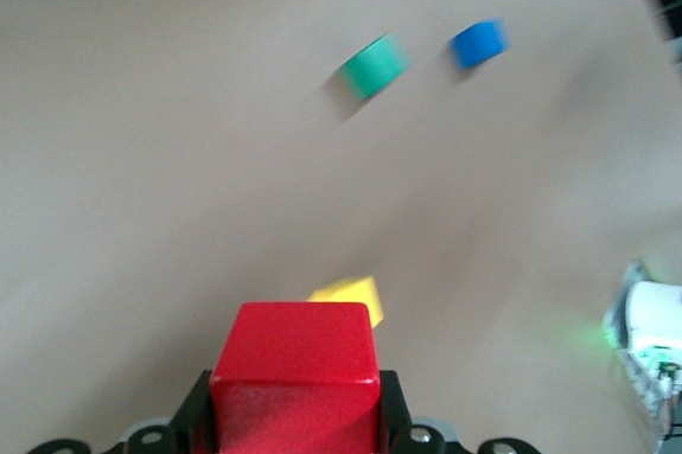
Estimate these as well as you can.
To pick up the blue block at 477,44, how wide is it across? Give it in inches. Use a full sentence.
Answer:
A grasp on the blue block at 477,44 requires a jaw opening of about 2.0in.
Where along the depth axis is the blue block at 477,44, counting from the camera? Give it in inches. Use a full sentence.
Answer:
From the viewpoint of this photo, the blue block at 477,44 is 26.0in away.
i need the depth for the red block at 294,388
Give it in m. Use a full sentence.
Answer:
The distance from the camera to the red block at 294,388 is 0.129m.
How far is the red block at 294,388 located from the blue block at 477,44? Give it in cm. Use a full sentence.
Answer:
Taking depth into account, the red block at 294,388 and the blue block at 477,44 are 65.2cm apart.
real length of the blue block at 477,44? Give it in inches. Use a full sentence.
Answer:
Tip to tip, the blue block at 477,44 measures about 2.9in.
